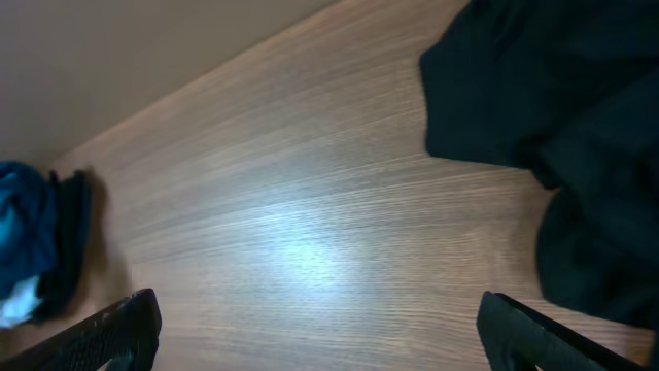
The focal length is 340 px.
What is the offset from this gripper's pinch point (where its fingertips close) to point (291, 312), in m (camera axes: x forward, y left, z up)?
(0.260, 0.036, -0.101)

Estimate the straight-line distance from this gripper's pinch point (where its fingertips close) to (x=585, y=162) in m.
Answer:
0.184

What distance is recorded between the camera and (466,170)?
0.928 feet

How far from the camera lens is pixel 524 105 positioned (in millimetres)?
234

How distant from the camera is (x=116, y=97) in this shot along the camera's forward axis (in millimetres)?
568

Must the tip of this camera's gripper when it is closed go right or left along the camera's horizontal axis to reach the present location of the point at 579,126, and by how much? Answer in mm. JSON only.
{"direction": "right", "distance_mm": 148}

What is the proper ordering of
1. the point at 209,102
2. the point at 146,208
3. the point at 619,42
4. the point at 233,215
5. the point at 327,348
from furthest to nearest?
the point at 146,208
the point at 209,102
the point at 233,215
the point at 327,348
the point at 619,42

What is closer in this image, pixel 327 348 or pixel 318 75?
pixel 327 348

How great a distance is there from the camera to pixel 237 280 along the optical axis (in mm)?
407

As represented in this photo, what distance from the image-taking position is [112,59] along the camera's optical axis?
18.38 inches

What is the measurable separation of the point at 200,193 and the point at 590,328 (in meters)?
0.447

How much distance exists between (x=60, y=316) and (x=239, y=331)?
1.664 feet

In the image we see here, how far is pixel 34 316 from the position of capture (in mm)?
596

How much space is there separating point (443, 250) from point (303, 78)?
256 millimetres

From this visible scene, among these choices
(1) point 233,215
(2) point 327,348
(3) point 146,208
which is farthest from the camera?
(3) point 146,208

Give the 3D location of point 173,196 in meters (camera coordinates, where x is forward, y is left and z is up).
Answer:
(0.513, 0.235, -0.018)

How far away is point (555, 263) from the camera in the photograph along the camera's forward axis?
0.208 meters

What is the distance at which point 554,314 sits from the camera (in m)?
0.234

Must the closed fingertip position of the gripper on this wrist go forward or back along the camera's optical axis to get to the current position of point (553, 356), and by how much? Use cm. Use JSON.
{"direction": "back", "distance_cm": 2.8}

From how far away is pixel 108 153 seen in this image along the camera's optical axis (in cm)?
66.1

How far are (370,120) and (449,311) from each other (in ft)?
0.634

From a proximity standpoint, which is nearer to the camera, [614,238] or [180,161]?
[614,238]

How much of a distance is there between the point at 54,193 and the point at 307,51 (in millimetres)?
562

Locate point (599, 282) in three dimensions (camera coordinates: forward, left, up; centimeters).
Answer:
(20.2, -16.7, -6.0)

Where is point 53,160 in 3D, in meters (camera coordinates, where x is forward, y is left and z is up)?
(0.825, 0.682, 0.061)

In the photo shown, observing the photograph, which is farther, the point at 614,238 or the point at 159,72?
the point at 159,72

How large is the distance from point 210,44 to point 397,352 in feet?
1.437
